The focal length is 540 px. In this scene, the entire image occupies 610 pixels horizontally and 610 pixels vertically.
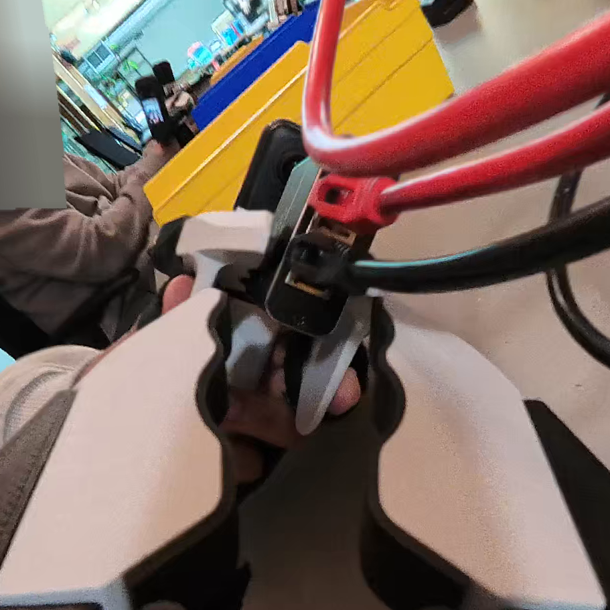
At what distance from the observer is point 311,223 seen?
0.140 meters

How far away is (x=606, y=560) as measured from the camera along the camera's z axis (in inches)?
2.63

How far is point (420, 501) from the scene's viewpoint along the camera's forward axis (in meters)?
0.074

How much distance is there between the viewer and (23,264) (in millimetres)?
1033

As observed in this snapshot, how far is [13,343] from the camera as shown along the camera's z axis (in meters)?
1.129

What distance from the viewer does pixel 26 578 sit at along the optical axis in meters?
0.063

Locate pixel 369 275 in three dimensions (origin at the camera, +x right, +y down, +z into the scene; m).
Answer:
(0.014, -0.006, 0.118)

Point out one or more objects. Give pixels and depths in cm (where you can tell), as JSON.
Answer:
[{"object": "yellow bin", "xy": [384, 64], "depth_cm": 45.1}, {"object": "blue bin", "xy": [259, 65]}, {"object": "black plug", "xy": [315, 264], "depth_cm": 13.3}]

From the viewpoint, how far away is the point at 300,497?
241 mm

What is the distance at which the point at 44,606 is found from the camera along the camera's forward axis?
6.0 cm

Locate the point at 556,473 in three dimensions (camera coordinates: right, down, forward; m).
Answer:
(0.037, 0.026, 0.080)
